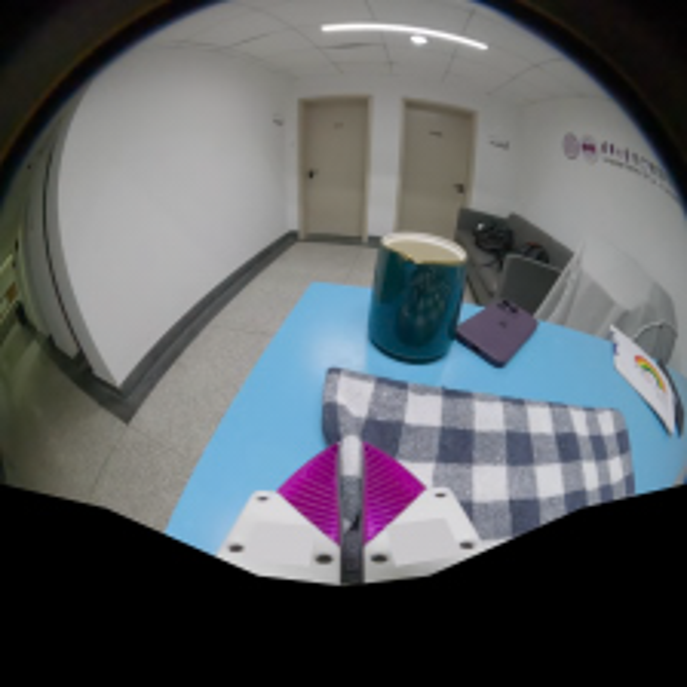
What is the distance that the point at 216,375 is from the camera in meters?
1.50

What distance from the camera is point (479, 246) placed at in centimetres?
234.5

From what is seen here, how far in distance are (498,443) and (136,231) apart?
1.86 metres

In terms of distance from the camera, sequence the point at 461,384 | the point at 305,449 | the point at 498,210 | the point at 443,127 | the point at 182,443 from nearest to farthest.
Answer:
the point at 305,449
the point at 461,384
the point at 182,443
the point at 443,127
the point at 498,210

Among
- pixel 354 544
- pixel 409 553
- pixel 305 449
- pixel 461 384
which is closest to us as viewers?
pixel 409 553

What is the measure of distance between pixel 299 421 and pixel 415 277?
0.554 feet

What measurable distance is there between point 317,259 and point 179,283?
1.69 meters

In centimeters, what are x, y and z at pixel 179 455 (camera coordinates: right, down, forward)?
(-80.7, 55.3, 104.5)

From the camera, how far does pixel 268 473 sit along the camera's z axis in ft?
0.61

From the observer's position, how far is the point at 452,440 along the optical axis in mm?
197

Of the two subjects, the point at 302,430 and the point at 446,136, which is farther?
the point at 446,136

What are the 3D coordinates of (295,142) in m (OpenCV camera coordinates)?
(-0.629, -2.620, 2.743)

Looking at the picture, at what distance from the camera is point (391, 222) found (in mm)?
3246

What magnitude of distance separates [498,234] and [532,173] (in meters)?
1.12

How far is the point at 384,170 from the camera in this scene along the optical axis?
284.3cm

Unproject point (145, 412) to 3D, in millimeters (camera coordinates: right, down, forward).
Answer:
(-1174, 414, 1220)

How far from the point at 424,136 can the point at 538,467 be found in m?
3.72

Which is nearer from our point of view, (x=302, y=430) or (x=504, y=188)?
(x=302, y=430)

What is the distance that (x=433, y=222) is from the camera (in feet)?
10.55

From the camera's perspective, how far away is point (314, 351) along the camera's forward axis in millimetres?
307

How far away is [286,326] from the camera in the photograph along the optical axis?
34.4 cm

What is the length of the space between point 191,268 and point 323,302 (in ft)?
6.21

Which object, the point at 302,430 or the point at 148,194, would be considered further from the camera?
the point at 148,194
